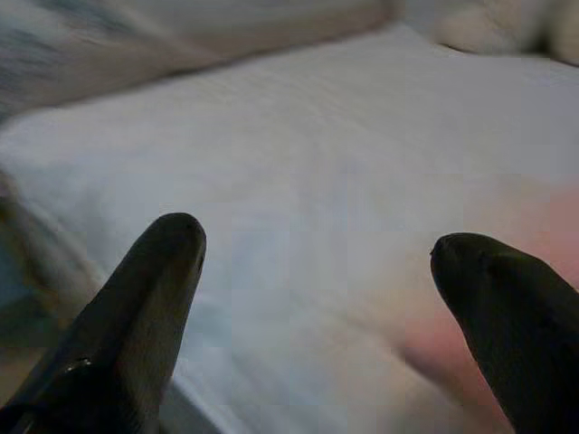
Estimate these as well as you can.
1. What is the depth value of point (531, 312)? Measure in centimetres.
6.7 cm.
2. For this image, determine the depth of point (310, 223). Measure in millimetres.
385 mm.
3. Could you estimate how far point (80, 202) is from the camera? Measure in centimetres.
44.2 cm.
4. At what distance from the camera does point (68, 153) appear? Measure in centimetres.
50.4 cm.
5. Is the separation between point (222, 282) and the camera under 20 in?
Yes.
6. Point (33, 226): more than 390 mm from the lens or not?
Yes.
